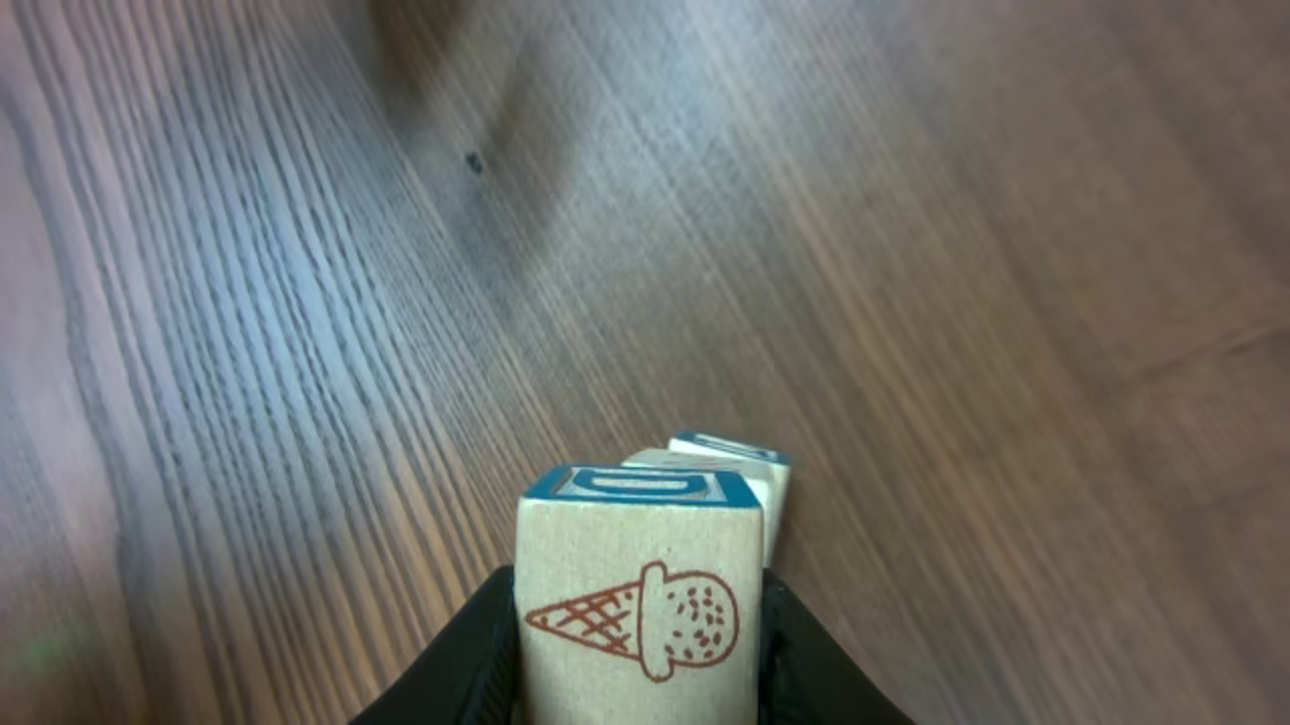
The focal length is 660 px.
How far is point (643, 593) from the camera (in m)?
0.078
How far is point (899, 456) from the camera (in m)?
0.180
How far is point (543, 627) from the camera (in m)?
0.080
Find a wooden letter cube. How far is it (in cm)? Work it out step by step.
Position in the image: (637, 536)
Edges: (514, 596), (758, 596)
Size in the image = 758 − 514 = 244 px
True size ≈ 3.0 cm
Depth = focal length × true size ÷ size in the image = 660 × 3.0 ÷ 244 = 8.1 cm
